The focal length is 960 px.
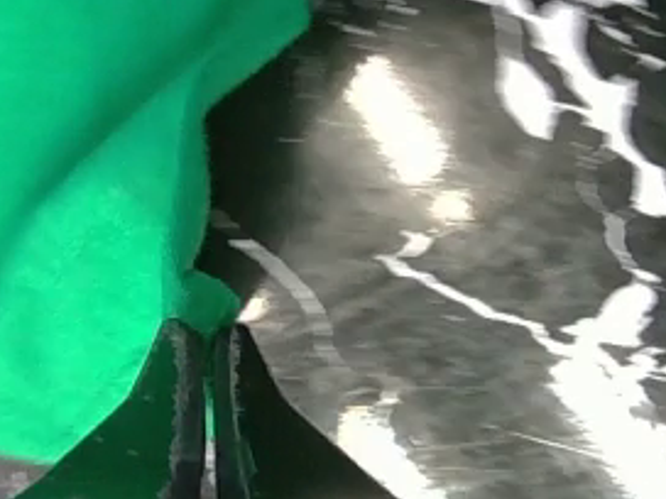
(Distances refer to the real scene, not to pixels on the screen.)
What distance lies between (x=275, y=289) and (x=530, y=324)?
2.16 inches

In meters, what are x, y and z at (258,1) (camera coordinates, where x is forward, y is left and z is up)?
(0.171, 0.013, 0.045)

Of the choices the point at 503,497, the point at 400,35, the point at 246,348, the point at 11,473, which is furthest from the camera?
the point at 11,473

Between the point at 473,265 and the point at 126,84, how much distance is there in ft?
0.259

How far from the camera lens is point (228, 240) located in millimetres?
209

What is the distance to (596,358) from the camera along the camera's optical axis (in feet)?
0.683

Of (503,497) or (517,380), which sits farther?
(503,497)

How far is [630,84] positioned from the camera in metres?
0.169

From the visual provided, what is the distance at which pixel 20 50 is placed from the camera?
0.185 meters

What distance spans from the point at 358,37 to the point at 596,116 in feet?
0.144

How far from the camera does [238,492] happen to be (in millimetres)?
85

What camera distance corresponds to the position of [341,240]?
20.3 cm

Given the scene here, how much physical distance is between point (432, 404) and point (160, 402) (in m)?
0.128

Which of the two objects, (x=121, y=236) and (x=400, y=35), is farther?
(x=121, y=236)

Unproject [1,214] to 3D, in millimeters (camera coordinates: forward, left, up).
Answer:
(212, 76, 8)

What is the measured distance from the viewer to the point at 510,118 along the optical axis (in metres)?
0.178

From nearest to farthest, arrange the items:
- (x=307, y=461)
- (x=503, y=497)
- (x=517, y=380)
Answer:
(x=307, y=461) < (x=517, y=380) < (x=503, y=497)

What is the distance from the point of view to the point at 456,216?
193 mm

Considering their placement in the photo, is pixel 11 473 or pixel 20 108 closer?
pixel 20 108

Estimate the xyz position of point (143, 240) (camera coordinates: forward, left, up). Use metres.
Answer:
(0.204, 0.041, 0.002)

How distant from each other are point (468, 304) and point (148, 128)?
7.6cm

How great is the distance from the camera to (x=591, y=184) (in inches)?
7.20

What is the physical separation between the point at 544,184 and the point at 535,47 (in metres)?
0.028
